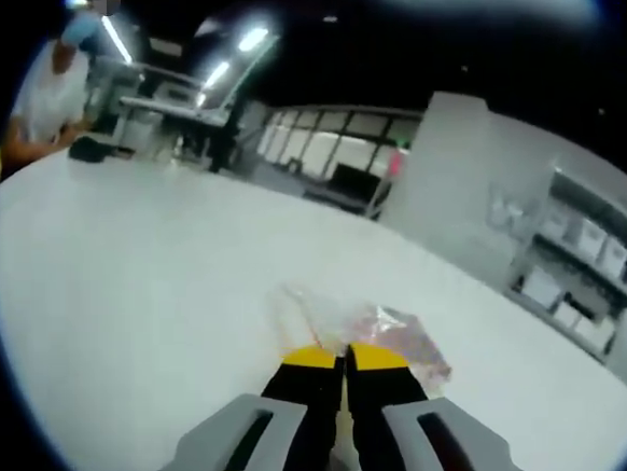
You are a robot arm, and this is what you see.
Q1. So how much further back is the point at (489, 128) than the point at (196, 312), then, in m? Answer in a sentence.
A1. The point at (489, 128) is 1.73 metres farther back.

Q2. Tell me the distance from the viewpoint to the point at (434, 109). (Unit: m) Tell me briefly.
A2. Depth: 2.28 metres.

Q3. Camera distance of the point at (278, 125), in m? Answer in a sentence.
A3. It's about 4.97 metres away.

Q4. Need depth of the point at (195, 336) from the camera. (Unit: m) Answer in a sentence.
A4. I'd say 0.10 metres.

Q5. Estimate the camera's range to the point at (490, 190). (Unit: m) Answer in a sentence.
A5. I'd estimate 1.88 metres.

